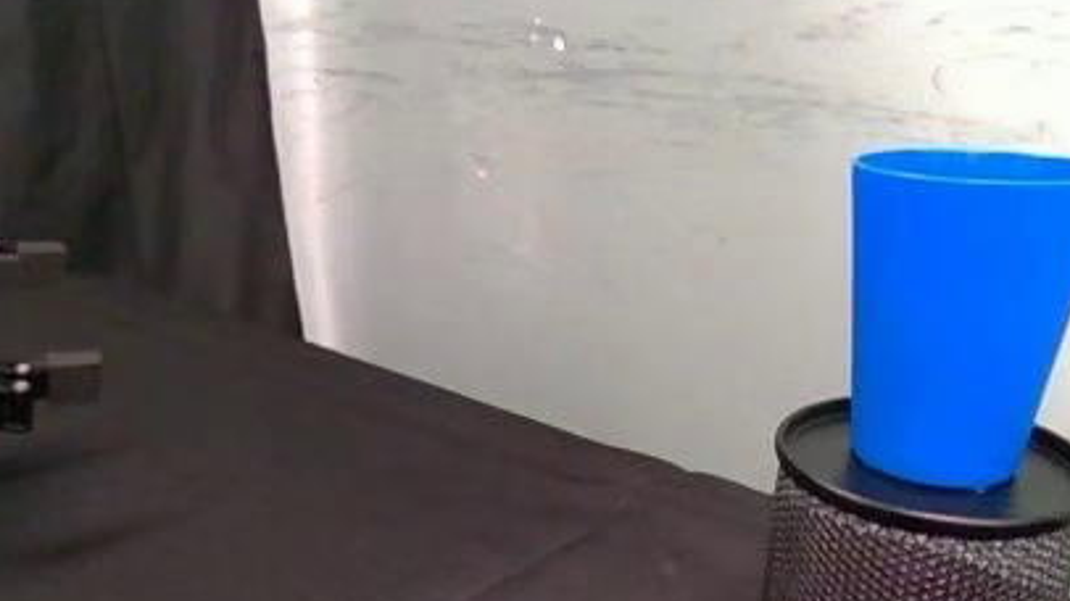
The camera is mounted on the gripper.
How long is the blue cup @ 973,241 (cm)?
about 9.5 centimeters
